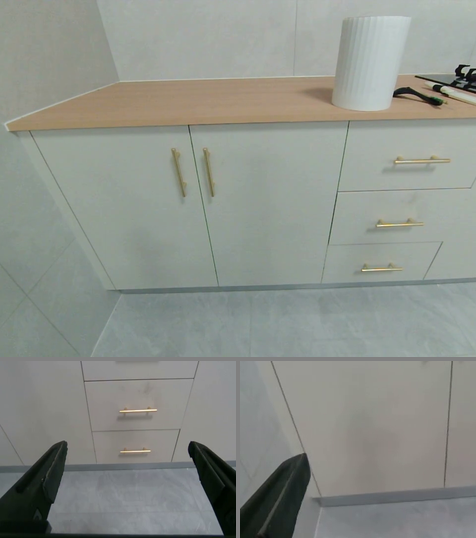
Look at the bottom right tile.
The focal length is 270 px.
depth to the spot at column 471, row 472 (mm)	808
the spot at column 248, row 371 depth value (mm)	626
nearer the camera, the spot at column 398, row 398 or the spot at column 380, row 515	spot at column 398, row 398
